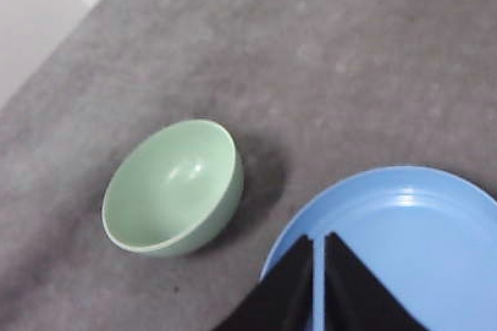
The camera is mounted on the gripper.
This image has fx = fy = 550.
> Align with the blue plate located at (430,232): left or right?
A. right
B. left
A
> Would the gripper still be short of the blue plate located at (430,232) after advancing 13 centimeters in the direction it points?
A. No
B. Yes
B
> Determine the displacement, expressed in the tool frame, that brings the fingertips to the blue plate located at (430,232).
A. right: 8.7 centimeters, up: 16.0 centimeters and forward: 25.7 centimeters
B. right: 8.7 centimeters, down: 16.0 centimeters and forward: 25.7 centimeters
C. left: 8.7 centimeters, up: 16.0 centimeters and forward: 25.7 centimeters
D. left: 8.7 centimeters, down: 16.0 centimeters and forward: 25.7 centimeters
B
